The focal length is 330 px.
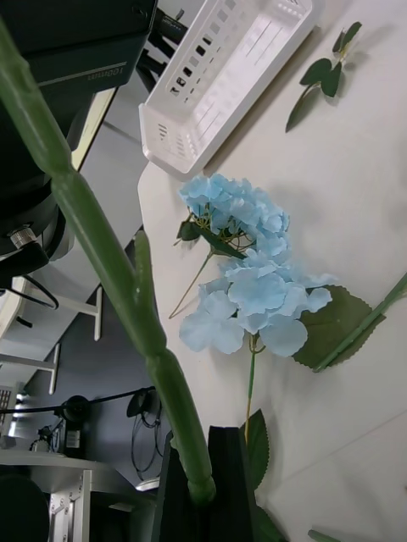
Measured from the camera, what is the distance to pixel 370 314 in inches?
11.94

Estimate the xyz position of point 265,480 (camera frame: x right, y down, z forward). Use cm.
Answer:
(6.8, 21.2, 33.6)

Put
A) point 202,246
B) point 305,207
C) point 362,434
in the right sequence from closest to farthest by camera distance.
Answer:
point 362,434, point 305,207, point 202,246

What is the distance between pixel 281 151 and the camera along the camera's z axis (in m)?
0.495

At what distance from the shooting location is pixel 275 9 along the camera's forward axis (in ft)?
2.029

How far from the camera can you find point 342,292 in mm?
323

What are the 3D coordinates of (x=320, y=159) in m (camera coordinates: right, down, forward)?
(0.155, -0.144, 0.424)

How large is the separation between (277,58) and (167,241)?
38.4cm

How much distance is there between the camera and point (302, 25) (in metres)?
0.498

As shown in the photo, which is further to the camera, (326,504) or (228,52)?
(228,52)

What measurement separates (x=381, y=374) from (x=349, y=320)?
5.5cm

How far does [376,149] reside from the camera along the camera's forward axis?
361 millimetres

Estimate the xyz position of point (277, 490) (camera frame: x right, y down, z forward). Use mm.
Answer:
(77, 214, 322)

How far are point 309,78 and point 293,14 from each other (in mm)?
167

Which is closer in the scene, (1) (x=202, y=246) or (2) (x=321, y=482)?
(2) (x=321, y=482)

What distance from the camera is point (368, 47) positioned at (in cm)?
42.1

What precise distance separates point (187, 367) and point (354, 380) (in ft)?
0.867

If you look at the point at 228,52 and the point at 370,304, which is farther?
the point at 228,52

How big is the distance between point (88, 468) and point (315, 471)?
314mm

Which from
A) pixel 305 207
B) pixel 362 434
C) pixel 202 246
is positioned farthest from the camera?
pixel 202 246

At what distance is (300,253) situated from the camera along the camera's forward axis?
39.9 centimetres

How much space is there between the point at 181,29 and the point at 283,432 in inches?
40.97

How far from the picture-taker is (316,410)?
1.041 ft
